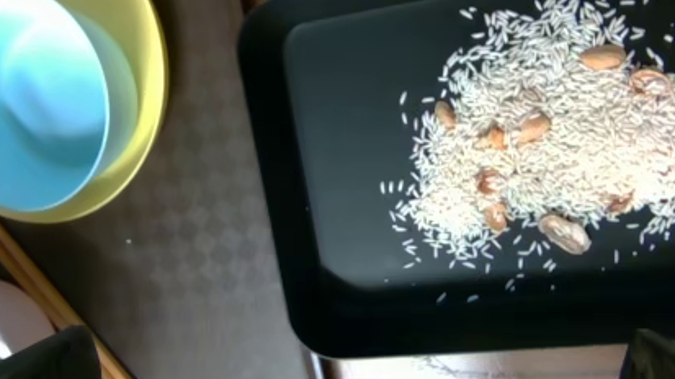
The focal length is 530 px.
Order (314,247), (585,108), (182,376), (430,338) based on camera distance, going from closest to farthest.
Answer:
1. (585,108)
2. (430,338)
3. (314,247)
4. (182,376)

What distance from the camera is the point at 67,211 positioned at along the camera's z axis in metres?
0.328

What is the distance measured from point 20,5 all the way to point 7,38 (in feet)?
0.090

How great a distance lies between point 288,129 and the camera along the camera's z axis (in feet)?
0.979

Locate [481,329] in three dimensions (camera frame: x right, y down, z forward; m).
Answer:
(0.078, 0.076, 0.285)

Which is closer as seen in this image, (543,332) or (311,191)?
(543,332)

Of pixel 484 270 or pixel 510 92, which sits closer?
pixel 510 92

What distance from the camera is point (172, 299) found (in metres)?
0.340

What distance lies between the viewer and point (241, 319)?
1.089 ft

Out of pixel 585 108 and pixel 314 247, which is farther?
pixel 314 247

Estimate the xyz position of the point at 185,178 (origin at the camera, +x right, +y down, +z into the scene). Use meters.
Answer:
(-0.090, -0.006, 0.320)

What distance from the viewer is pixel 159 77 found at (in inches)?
11.75

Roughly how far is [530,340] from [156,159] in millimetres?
235

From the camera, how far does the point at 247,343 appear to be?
33.4 cm

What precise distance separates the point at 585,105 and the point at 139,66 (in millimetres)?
241

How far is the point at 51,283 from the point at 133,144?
0.416 feet

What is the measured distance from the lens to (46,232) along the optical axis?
351 millimetres

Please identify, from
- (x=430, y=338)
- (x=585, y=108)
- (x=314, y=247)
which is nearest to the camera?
(x=585, y=108)

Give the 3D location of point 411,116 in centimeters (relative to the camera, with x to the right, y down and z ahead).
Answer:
(4.0, -3.9, 28.3)

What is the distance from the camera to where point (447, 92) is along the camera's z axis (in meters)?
0.276

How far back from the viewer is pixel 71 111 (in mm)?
324

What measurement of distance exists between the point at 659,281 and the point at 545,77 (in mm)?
123

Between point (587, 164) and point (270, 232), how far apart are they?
0.178m
